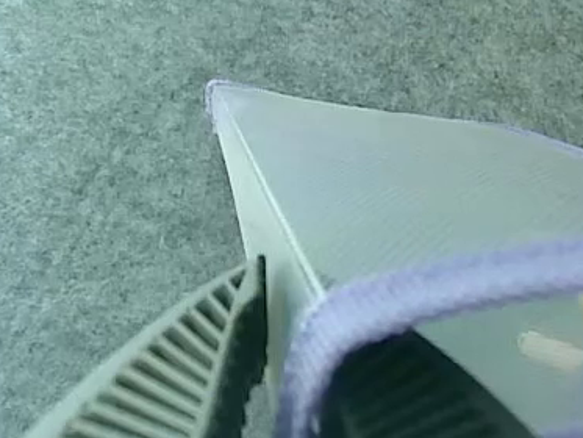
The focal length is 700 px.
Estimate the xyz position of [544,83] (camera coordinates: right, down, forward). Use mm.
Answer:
(131, -70, 356)

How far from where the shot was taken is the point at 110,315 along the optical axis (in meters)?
0.278

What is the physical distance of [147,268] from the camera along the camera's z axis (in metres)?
0.285

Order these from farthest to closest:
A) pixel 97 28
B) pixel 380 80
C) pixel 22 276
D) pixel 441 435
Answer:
pixel 380 80, pixel 97 28, pixel 22 276, pixel 441 435

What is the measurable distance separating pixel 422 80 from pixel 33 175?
18.2 cm

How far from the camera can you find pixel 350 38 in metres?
0.336

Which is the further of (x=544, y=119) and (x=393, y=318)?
(x=544, y=119)

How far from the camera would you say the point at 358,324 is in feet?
0.350

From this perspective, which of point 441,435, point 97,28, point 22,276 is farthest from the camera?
point 97,28

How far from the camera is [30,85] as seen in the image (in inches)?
11.56

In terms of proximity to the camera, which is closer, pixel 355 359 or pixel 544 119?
pixel 355 359

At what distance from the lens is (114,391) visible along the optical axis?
0.336 feet

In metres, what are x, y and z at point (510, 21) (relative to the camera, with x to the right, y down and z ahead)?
(0.116, -0.104, 0.362)

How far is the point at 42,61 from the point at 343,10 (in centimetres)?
14.1

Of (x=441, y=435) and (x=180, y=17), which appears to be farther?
(x=180, y=17)

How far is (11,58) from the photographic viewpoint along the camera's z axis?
29.5 cm

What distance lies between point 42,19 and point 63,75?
0.027 meters

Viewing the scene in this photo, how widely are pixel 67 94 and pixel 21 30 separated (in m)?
0.034

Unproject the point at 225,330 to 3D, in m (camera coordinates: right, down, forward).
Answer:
(-0.011, 0.018, 0.119)

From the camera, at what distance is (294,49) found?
32.7 centimetres

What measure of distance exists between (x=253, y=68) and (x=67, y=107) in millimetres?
82

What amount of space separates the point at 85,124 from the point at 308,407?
215mm

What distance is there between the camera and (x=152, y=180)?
0.295 metres
